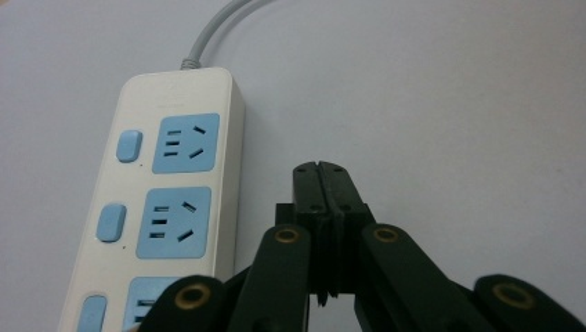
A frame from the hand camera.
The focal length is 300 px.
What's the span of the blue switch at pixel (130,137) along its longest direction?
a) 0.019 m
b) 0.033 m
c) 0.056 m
a)

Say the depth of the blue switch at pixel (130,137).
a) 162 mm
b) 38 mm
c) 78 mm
a)

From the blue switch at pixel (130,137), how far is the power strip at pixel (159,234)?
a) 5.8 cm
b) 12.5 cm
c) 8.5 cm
a)

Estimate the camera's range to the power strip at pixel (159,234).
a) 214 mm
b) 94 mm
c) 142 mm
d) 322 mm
c)

